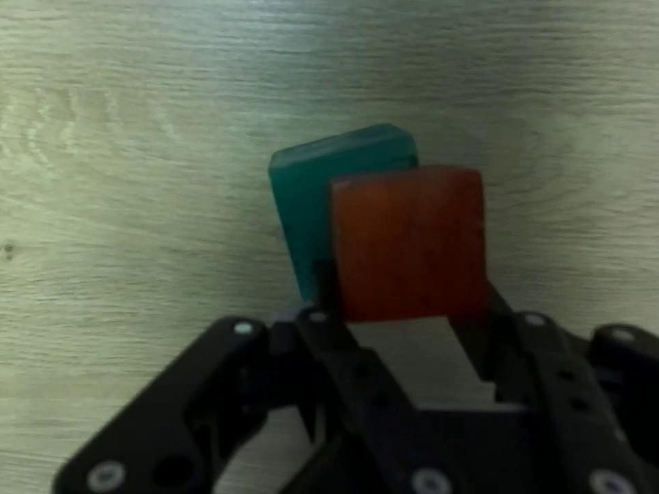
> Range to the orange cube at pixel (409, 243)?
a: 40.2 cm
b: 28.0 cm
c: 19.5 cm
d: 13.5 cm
d
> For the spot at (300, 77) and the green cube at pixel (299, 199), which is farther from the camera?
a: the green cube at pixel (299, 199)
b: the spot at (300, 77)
b
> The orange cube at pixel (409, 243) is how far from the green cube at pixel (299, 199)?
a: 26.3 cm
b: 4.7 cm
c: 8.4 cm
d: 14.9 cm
b
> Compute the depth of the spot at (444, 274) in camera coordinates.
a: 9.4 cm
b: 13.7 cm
b
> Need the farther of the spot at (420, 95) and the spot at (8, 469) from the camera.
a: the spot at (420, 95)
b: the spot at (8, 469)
b
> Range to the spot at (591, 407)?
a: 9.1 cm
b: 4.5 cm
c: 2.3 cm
a
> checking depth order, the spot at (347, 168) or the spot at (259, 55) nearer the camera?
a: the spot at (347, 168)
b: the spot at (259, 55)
a
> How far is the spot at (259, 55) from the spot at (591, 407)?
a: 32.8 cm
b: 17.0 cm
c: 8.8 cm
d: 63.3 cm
b
